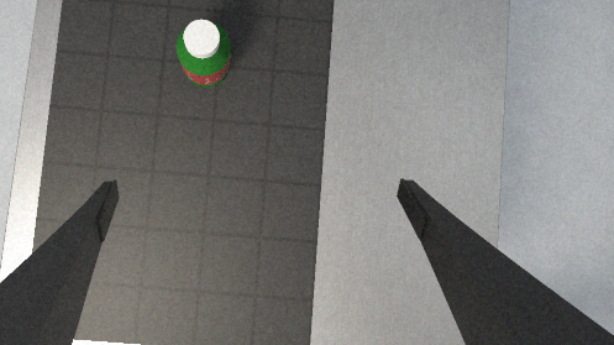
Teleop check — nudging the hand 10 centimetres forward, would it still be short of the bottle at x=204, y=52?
Yes

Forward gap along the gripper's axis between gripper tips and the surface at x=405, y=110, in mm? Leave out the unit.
292

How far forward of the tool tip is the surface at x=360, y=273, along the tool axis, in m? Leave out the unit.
0.196

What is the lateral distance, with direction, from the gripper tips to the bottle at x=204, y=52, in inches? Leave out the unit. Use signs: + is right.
-1.3

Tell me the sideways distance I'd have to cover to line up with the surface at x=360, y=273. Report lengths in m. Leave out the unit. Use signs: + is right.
0.119

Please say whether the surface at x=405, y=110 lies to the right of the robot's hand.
Yes

